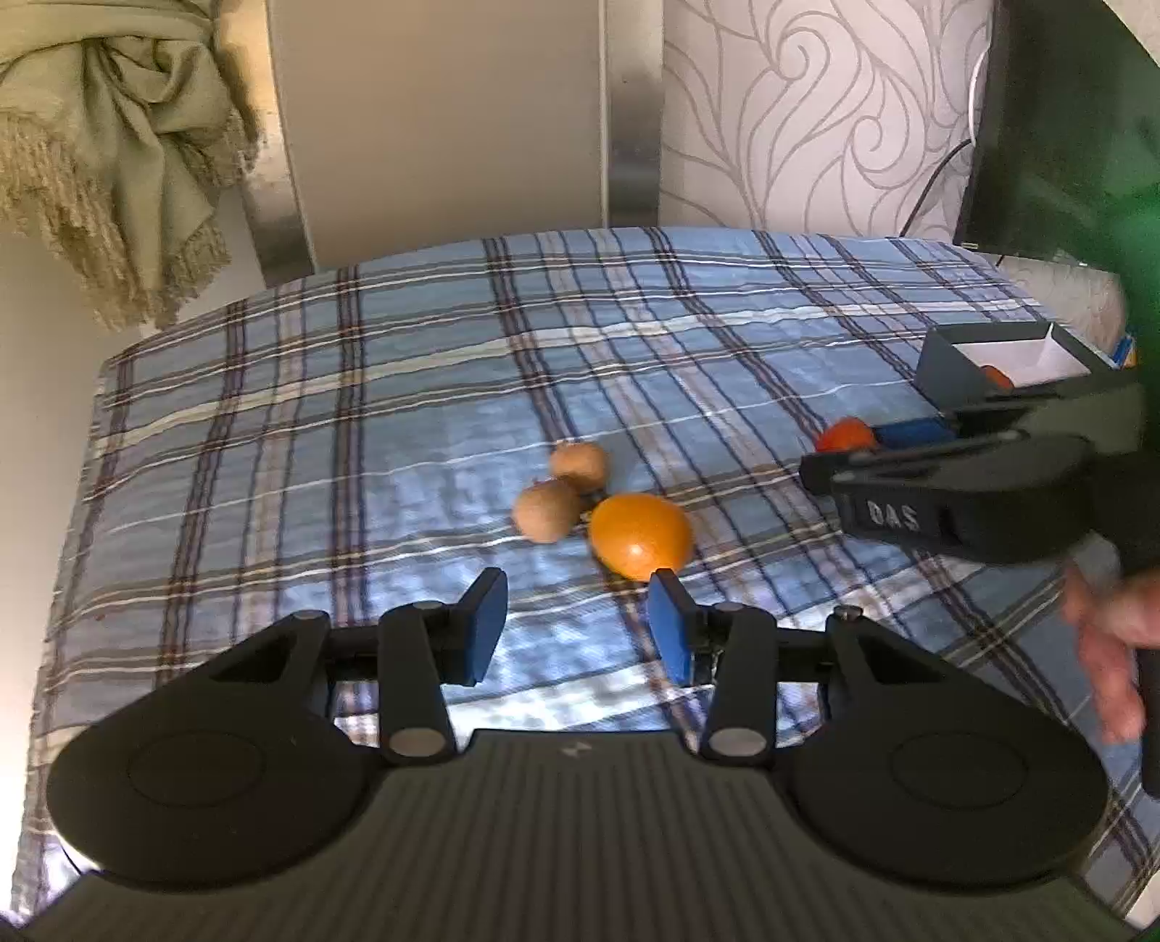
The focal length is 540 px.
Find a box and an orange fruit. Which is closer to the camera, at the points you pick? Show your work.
Box: pixel (980, 345), depth ≈ 28.7 cm
Orange fruit: pixel (638, 535), depth ≈ 18.8 cm
Depths: 18.8 < 28.7
Answer: orange fruit
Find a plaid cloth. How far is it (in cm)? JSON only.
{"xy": [332, 443], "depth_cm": 26.1}
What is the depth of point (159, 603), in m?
0.184
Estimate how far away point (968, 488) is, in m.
0.106
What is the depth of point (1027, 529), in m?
0.091
